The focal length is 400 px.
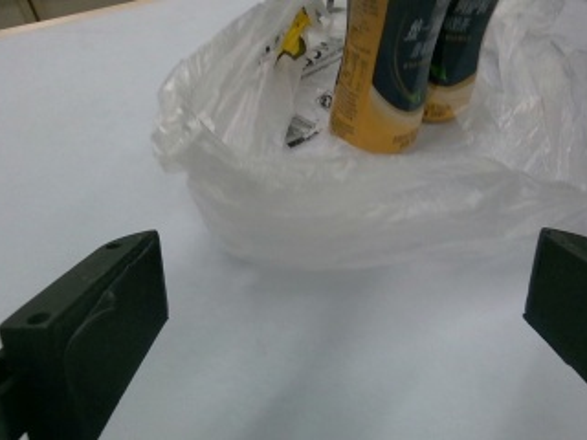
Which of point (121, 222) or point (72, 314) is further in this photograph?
point (121, 222)

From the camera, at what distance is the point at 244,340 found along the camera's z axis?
178mm

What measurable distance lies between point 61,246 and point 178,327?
8.2cm

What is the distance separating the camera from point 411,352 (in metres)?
0.175

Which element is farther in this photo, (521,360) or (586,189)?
(586,189)

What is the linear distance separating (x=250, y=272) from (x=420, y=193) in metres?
0.107

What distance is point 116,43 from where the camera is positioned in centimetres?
36.0

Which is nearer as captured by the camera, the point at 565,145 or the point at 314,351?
the point at 314,351

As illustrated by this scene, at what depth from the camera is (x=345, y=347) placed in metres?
0.176

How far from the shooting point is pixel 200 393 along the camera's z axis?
16.2 centimetres

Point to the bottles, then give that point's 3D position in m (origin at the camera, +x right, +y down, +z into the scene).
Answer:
[382, 74], at (0.049, -0.080, 0.217)

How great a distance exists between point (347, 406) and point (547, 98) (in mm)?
308

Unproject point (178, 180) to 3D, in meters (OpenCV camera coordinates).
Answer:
(-0.069, -0.024, 0.244)

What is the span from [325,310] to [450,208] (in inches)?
3.80

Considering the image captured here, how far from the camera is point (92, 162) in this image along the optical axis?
0.253 meters

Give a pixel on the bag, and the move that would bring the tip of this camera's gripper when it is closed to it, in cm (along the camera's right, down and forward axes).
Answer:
(395, 200), offset (4.4, -1.8, 11.1)

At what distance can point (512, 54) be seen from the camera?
0.366 metres

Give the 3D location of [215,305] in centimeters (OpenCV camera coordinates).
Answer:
(-3.7, 4.0, 18.9)

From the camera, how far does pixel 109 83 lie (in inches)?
12.38
